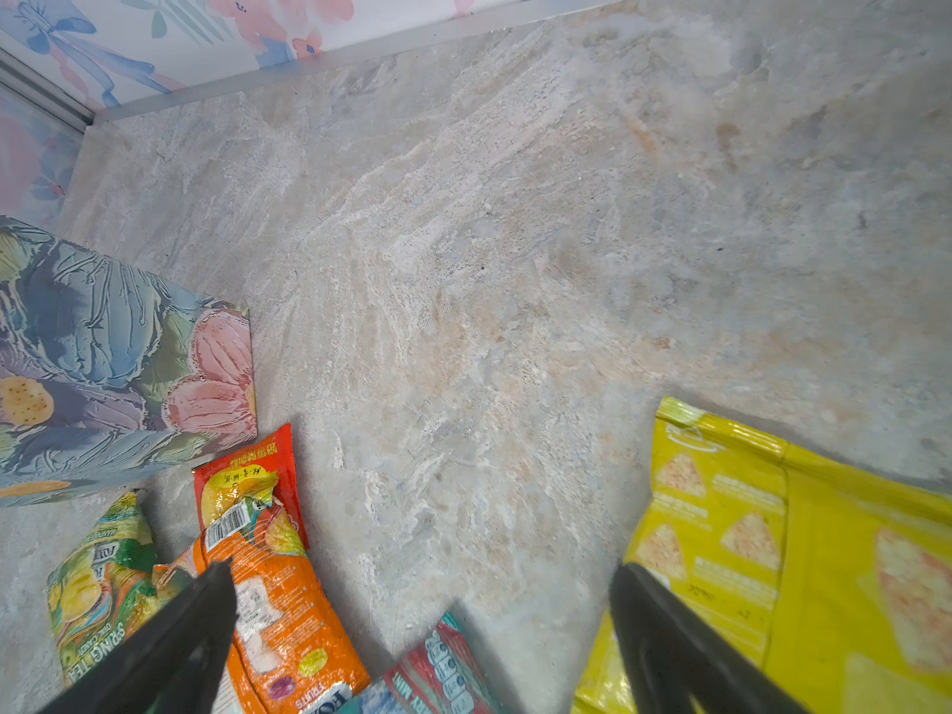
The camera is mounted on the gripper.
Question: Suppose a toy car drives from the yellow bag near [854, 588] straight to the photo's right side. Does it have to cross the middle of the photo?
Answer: no

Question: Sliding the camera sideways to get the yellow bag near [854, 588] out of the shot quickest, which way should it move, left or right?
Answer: left

